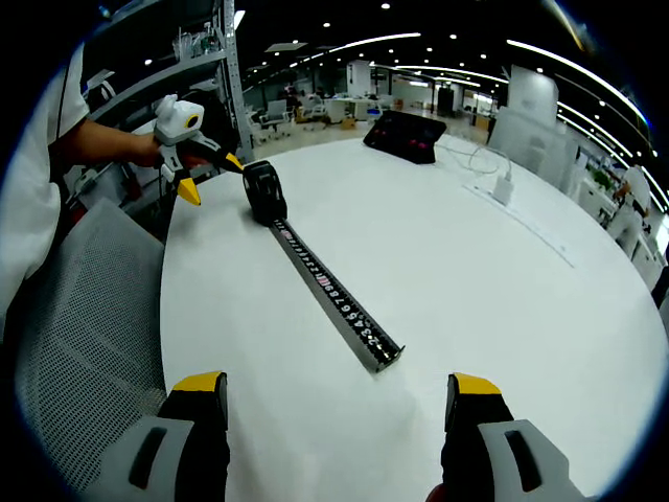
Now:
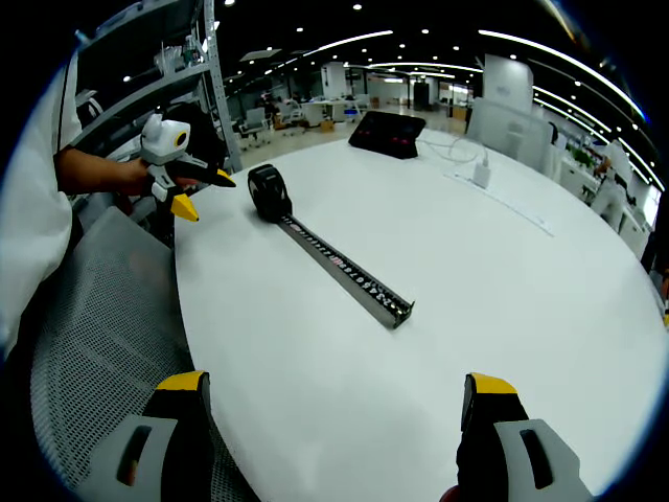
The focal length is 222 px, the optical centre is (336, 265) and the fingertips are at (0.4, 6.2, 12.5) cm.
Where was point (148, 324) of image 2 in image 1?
[131, 324]
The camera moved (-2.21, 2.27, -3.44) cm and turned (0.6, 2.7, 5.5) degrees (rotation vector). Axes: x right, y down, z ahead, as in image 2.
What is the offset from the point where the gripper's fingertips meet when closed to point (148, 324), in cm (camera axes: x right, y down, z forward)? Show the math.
Match in image 1: (131, 324)
Lens distortion: too large to triangulate
Estimated depth ≈ 18.9 cm
Right of the camera ≈ -22.5 cm
Down from the camera ≈ 7.1 cm
Offset = (right, down, depth) - fingertips = (-22.5, 7.1, 18.9) - (0.4, 6.2, 12.5) = (-22.9, 0.9, 6.4) cm
Between the fingers? no
